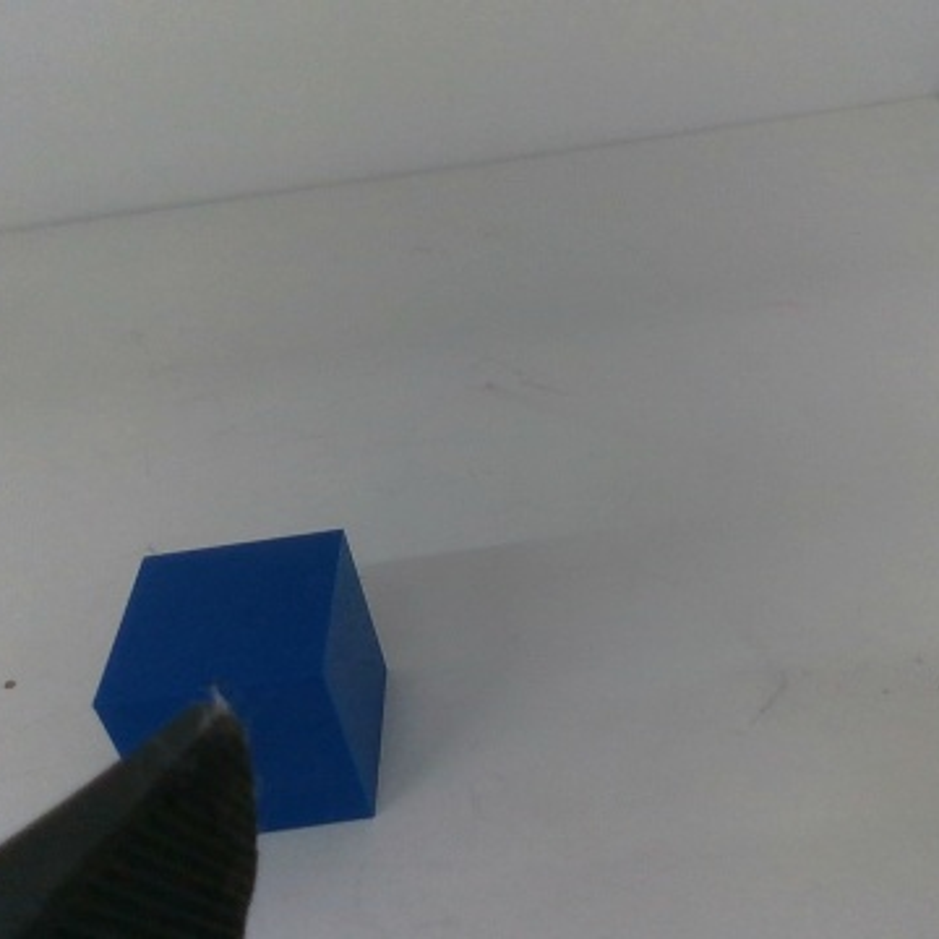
**Question:** Determine the axial distance between the fingertips and the blue cube at (x=249, y=671). (in inches)
**Answer:** 4.7 inches

**Question:** The blue cube at (x=249, y=671) sideways from the fingers: how far, in inches?
**Answer:** 2.7 inches left

